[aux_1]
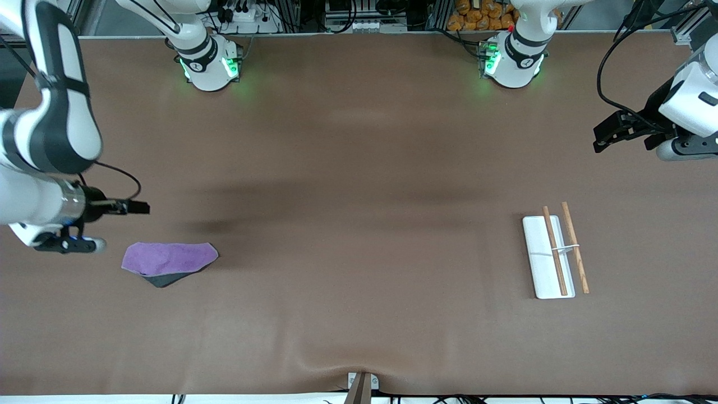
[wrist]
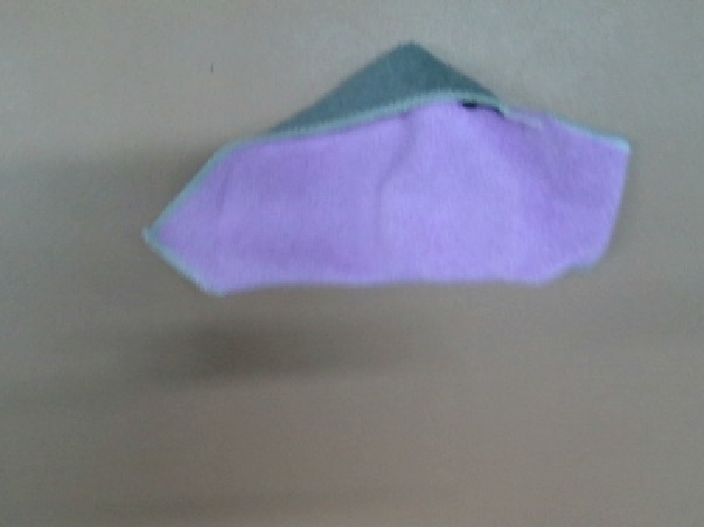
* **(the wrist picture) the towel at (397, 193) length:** 24.4 cm
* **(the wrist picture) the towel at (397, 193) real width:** 12.6 cm
